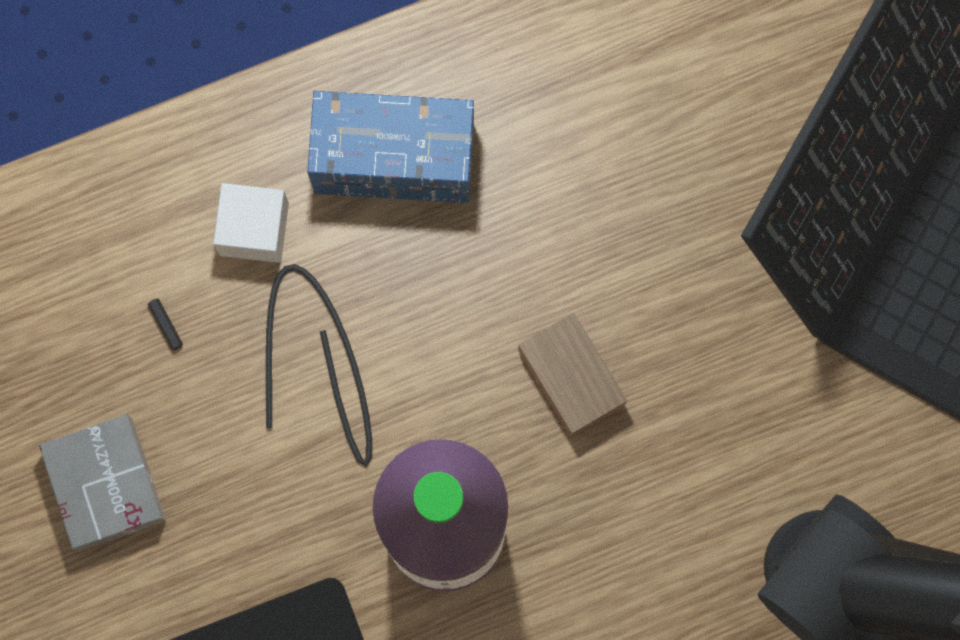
Along the camera's viewing axis, the box at (102, 483) is 5 ft out.
The picture puts the cube at (251, 222) at a depth of 6 ft.
Measured from the camera, the closer of the point at (926, 322) and the point at (450, 546) is the point at (450, 546).
Between the point at (162, 532) and the point at (809, 563), the one that lies farther from the camera is the point at (162, 532).
The block at (572, 374) has a depth from the camera of 6 ft.
